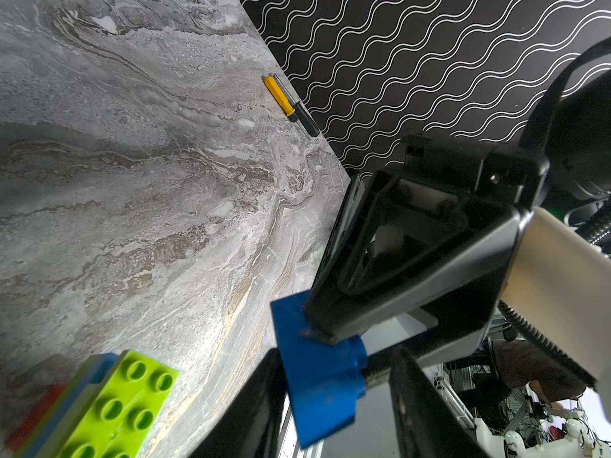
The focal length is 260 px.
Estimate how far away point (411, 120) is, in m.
0.594
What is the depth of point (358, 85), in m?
0.585
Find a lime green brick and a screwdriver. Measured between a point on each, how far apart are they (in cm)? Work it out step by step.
Lime green brick: pixel (122, 408), depth ≈ 12.5 cm
Screwdriver: pixel (300, 112), depth ≈ 54.1 cm
Difference across the image ≈ 29.5 cm
Depth difference = 54.1 - 12.5 = 41.6 cm
Distance = √(difference across the image² + depth difference²) = √(29.5² + 41.6²) = 51.0 cm
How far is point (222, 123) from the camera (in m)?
0.376
